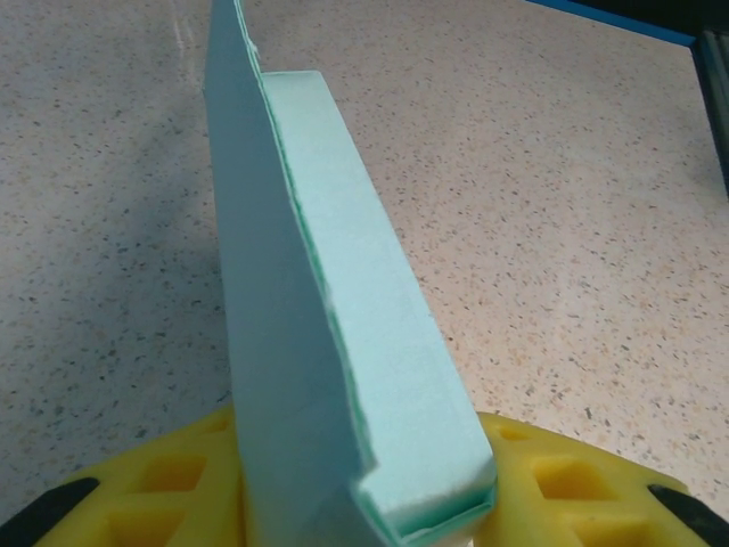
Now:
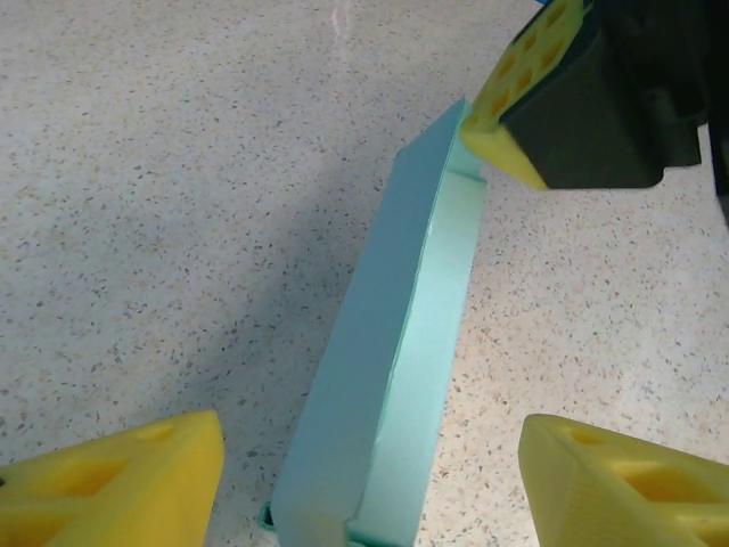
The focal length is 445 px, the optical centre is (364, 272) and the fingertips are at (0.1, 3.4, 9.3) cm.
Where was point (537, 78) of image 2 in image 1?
out of view
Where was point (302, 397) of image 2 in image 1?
[219, 401]
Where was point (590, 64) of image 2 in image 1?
out of view
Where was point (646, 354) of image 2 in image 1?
[572, 251]
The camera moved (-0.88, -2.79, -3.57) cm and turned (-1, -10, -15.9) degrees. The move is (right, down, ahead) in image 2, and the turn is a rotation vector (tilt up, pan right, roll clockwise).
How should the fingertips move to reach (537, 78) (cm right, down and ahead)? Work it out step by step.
Same point in image 1: out of view, so can't triangulate
Estimated depth ≈ 13.6 cm
Right of the camera = (x − centre x) × depth ÷ focal length = (537 − 364) × 13.6 ÷ 445 = 5.3 cm
Down from the camera = (y − centre y) × depth ÷ focal length = (78 − 272) × 13.6 ÷ 445 = -5.9 cm
From the fingertips = (right, down, depth) − fingertips = (5.3, -5.9, 13.6) − (0.1, 3.4, 9.3) = (5.2, -9.3, 4.3) cm
Between the fingers? no
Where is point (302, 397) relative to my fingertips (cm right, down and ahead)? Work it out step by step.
Same point in image 1: (219, 401)
Lens distortion: small
Without the rotation = (219, 401) rotated by (1, 10, 15.9) degrees = (274, 355)
Shift in y = 355 − 397 = -42 px
Pixels from centre = 355 − 272 = 83 px
Depth = (focal length × move down − pixels from centre × move ahead) ÷ shift = (445 × (-2.79) − 83 × (-3.57)) ÷ (-42) = (-1241.55 − (-296.31)) ÷ (-42) = -945.24 ÷ (-42) = 22.5 cm
Right of the camera = (x − centre x) × depth ÷ focal length = (302 − 364) × 22.5 ÷ 445 = -3.1 cm
Down from the camera = (y − centre y) × depth ÷ focal length = (397 − 272) × 22.5 ÷ 445 = 6.3 cm
From the fingertips = (right, down, depth) − fingertips = (-3.1, 6.3, 22.5) − (0.1, 3.4, 9.3) = (-3.2, 2.9, 13.2) cm
Between the fingers? no
